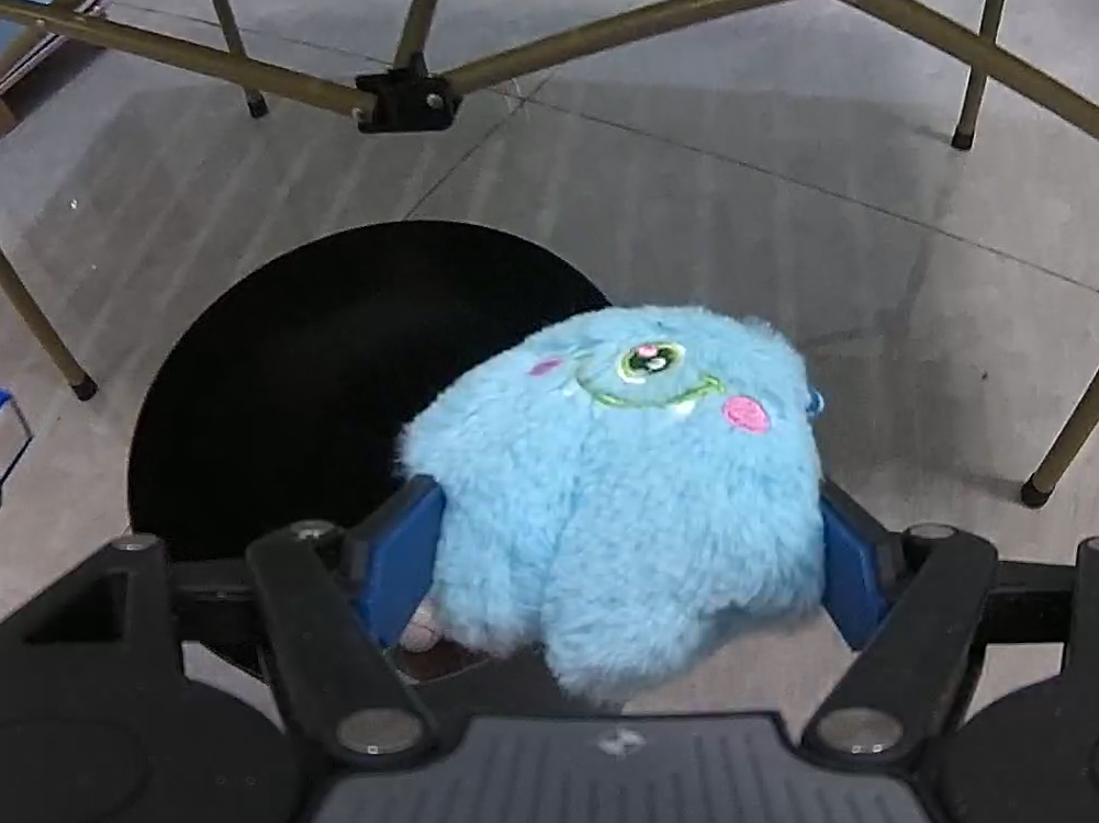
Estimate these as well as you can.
Which one is more in the foreground, the fluffy light-blue plush toy or the bin?
fluffy light-blue plush toy
Looking at the fluffy light-blue plush toy, how wide is it, in m? Number only.
0.063
What's the distance between the bin near column 293, row 386 and the fluffy light-blue plush toy near column 623, row 496, in m? Number only.
0.324
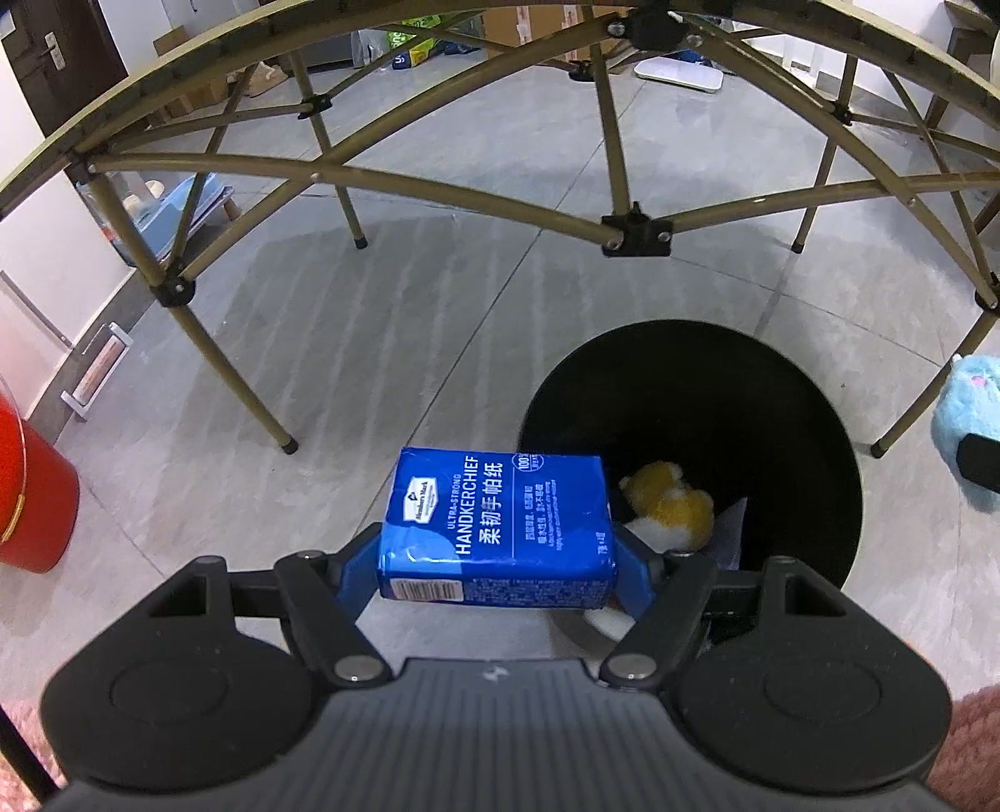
Which one is more in the foreground, the black bin or the blue handkerchief pack?
blue handkerchief pack
Looking at the blue handkerchief pack, how wide is it, in m? Number only.
0.069
What's the distance between the blue handkerchief pack near column 497, row 528 and the black bin near column 719, row 388, in m? Number only.
0.267
